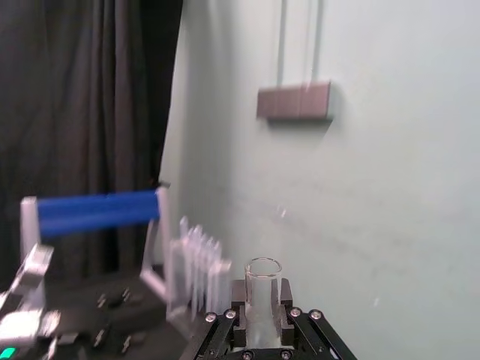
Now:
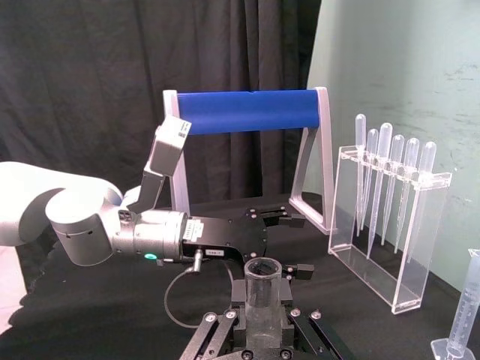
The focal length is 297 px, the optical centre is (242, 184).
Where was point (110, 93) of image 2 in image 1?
out of view
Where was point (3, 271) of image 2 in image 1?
out of view
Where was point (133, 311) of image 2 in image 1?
out of view
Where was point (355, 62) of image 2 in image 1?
[198, 153]
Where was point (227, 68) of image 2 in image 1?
[85, 154]
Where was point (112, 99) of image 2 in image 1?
out of view
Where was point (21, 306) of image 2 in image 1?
out of view
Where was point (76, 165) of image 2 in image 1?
out of view
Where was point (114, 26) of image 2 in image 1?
out of view
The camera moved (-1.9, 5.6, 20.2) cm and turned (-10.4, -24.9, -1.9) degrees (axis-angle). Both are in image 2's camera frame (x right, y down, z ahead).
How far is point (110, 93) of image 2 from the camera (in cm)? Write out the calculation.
Same point in image 1: out of view, so can't triangulate
Estimated depth ≈ 107.1 cm
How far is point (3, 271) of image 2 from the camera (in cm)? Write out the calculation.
Same point in image 1: out of view, so can't triangulate
Estimated depth ≈ 115.5 cm
